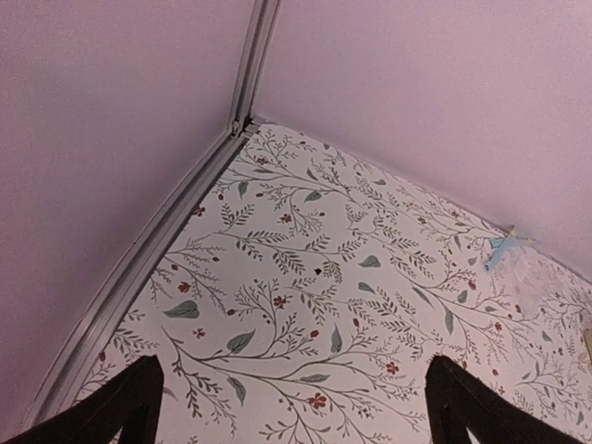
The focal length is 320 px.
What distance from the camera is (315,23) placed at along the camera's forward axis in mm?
412

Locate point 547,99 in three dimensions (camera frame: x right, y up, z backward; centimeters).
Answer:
(40.9, 19.0, -36.9)

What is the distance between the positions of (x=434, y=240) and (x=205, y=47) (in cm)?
40.9

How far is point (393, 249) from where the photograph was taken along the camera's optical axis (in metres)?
0.407

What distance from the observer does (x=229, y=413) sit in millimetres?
228

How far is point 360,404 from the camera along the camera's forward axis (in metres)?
0.261

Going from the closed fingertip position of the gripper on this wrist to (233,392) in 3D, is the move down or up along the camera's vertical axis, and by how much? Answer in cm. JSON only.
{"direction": "down", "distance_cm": 9.9}

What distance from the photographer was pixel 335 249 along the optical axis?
0.379 m

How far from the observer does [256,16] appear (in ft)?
1.319

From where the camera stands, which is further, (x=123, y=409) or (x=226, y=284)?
(x=226, y=284)

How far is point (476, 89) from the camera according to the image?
40.6 cm

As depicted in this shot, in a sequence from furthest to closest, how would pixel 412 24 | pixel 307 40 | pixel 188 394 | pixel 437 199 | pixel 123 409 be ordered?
pixel 437 199 > pixel 307 40 > pixel 412 24 > pixel 188 394 > pixel 123 409

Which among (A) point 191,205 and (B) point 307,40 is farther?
(B) point 307,40

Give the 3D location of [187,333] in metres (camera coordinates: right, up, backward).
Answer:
(-0.096, -0.106, -0.265)

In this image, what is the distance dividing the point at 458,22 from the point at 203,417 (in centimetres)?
55.8

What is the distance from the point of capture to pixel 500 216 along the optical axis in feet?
1.771

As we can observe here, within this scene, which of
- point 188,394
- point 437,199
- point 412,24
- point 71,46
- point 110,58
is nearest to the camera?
point 71,46

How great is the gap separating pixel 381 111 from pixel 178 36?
1.120ft

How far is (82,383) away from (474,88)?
23.98 inches

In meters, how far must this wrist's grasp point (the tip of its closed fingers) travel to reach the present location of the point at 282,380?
0.192

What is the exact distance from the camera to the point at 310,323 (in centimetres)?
30.7

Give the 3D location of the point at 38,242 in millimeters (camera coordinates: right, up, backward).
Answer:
(-180, -18, -173)

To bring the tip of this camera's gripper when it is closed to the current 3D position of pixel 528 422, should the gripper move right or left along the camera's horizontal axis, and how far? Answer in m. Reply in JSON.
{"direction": "right", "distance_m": 0.055}

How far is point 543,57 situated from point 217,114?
0.520m

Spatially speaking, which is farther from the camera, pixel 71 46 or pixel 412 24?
pixel 412 24

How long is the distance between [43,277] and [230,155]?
315 mm

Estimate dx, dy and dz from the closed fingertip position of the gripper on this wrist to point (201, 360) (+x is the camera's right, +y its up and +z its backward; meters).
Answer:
(-0.081, -0.074, -0.158)
